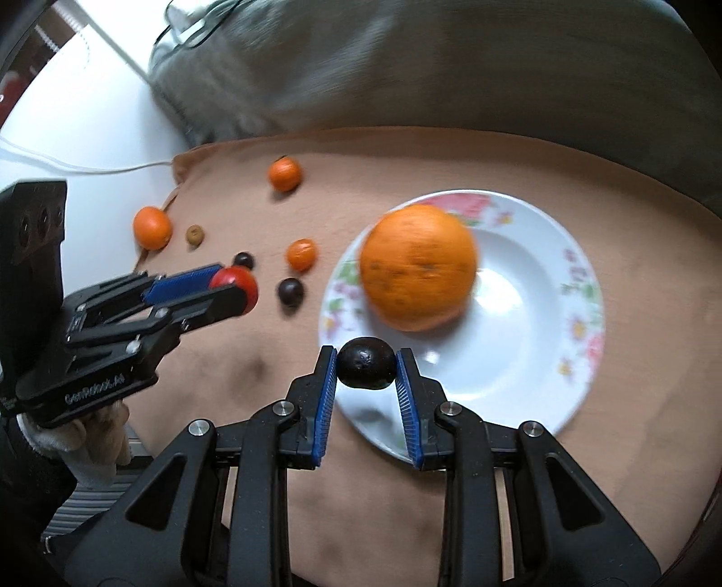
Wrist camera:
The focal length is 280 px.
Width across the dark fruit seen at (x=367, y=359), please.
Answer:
2.5 cm.
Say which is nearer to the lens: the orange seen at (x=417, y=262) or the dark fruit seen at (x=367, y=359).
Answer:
The dark fruit.
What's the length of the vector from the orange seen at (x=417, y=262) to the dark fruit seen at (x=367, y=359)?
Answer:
5.4 cm.
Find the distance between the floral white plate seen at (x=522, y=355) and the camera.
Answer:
15.0 cm.
